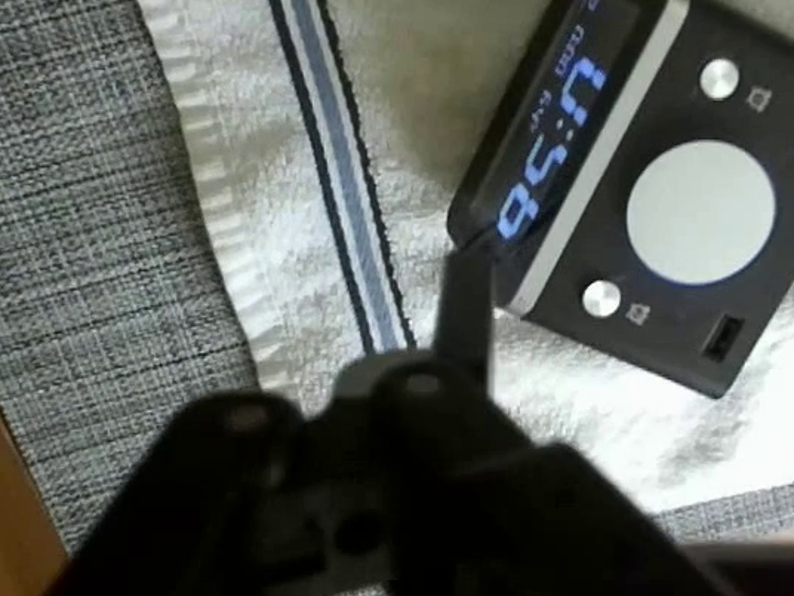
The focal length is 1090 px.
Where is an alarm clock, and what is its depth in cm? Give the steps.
Position in the image: (701, 214)
Endpoints: (576, 340), (741, 13)
Size in the image = sqrt((741 - 576)**2 + (340 - 13)**2) = 366 px
Real size ~ 9.4 cm
Distance = focal length * real size / size in the image = 1090 * 9.4 / 366 = 28.0 cm
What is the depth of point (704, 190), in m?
0.28
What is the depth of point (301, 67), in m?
0.32
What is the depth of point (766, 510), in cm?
39.2
